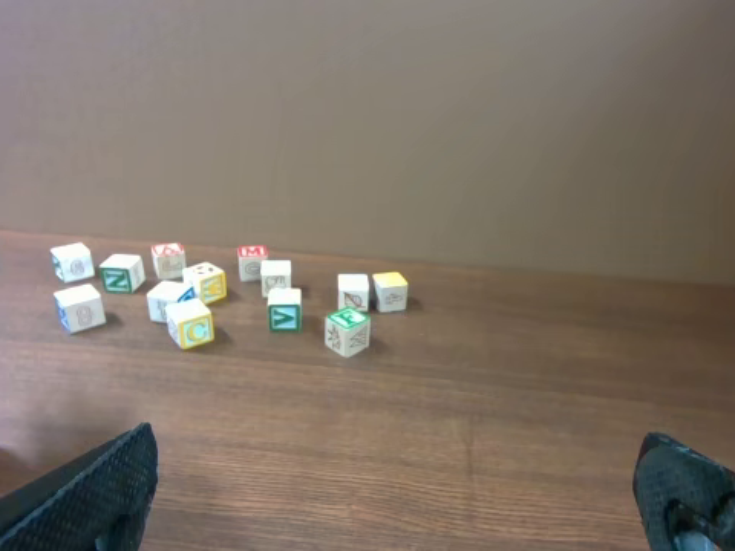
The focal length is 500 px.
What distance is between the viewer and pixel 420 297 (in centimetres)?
54.9

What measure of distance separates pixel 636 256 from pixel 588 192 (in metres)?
0.113

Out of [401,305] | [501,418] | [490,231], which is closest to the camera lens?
[501,418]

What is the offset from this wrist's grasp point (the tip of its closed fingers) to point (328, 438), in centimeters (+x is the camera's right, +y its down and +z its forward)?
(-3.2, 8.0, 25.7)

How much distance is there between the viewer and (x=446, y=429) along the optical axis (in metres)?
0.364

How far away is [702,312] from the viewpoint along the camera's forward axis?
54.9 cm

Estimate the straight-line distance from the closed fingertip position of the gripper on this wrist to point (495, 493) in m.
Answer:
0.255

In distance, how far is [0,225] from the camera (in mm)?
662

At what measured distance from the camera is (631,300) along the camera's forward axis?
569 mm

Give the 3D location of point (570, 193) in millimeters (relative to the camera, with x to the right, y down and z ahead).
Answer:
(247, -100, 589)

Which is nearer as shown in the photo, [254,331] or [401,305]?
[254,331]

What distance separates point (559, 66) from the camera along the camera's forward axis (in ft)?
1.738

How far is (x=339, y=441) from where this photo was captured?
0.349 m

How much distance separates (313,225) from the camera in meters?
0.632

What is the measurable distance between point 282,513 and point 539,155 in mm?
469

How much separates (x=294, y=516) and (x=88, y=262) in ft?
1.278

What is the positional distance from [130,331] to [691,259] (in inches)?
25.73

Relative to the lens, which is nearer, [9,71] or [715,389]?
[715,389]

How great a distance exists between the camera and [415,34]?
1.732ft

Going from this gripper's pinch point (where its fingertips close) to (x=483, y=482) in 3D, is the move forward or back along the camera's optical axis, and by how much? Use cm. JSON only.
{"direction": "forward", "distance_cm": 22.6}

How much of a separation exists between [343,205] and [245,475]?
369mm

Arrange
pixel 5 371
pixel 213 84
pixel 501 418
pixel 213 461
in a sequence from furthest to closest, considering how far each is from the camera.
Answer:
1. pixel 213 84
2. pixel 5 371
3. pixel 501 418
4. pixel 213 461

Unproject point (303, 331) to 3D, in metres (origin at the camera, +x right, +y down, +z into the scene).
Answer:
(-0.059, 0.053, 0.477)

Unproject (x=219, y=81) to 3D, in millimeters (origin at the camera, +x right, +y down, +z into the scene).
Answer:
(-165, -217, 565)

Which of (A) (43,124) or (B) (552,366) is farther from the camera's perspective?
(A) (43,124)

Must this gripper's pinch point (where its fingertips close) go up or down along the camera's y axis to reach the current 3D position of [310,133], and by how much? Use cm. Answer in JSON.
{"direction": "up", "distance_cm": 20.0}

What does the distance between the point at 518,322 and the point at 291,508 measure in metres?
0.307
